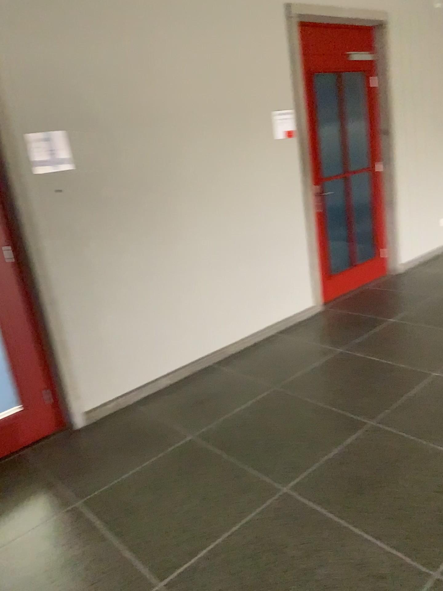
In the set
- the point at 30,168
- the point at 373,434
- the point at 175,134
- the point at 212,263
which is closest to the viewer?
the point at 373,434

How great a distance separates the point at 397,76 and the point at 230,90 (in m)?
2.17

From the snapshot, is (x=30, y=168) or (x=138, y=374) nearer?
(x=30, y=168)

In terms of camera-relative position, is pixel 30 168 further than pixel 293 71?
No

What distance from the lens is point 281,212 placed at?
13.2ft

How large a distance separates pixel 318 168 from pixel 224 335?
5.55ft

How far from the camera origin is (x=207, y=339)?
363 cm

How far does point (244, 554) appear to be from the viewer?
185 centimetres

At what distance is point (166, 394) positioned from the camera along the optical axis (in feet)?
10.6

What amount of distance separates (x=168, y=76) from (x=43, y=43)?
815 mm

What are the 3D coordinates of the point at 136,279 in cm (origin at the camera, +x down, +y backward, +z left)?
(-6, -317, 55)

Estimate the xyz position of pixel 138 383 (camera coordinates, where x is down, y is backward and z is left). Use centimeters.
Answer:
(63, -326, 55)

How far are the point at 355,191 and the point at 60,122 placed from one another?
2.96 meters

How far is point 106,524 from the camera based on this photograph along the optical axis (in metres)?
2.11

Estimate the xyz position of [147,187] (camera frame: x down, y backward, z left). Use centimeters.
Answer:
(-65, -315, 47)

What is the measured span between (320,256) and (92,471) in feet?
8.71

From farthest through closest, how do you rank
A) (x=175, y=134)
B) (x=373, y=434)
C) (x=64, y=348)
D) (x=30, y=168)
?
1. (x=175, y=134)
2. (x=64, y=348)
3. (x=30, y=168)
4. (x=373, y=434)

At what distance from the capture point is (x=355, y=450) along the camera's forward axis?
7.72 feet

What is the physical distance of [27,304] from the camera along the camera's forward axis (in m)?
2.78

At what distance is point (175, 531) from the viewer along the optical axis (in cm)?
202

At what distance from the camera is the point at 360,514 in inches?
77.1

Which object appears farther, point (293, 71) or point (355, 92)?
point (355, 92)

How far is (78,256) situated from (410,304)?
281 centimetres
